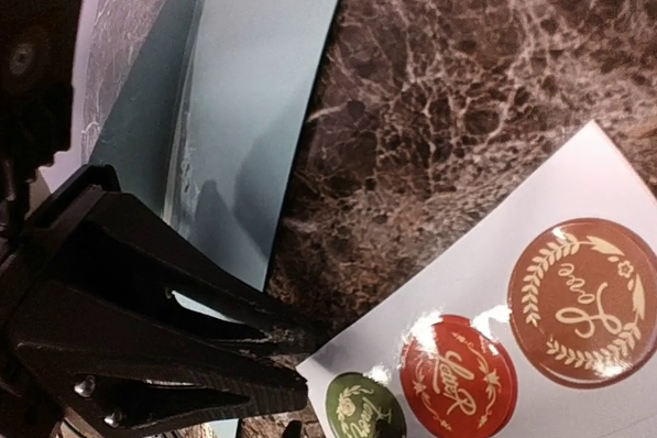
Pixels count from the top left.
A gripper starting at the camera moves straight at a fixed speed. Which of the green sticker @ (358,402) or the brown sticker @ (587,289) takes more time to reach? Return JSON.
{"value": "the green sticker"}
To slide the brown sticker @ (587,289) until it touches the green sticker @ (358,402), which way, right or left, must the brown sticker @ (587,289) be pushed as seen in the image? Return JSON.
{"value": "left"}
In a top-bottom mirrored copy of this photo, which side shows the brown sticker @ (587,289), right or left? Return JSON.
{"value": "right"}
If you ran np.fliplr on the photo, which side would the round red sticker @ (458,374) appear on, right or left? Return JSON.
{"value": "left"}
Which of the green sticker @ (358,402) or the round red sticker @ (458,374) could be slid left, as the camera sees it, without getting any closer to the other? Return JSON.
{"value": "the green sticker"}
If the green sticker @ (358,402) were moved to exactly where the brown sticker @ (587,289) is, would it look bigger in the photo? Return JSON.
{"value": "yes"}
